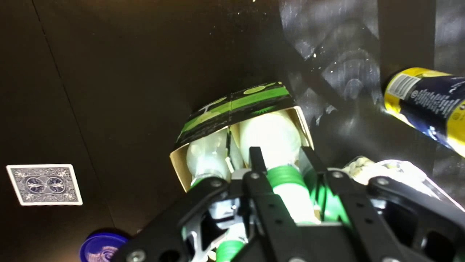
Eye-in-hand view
A ruler laid along the playing card would read about 9.2 cm.
Relative to the camera, the playing card sits at a depth of 36.5 cm.
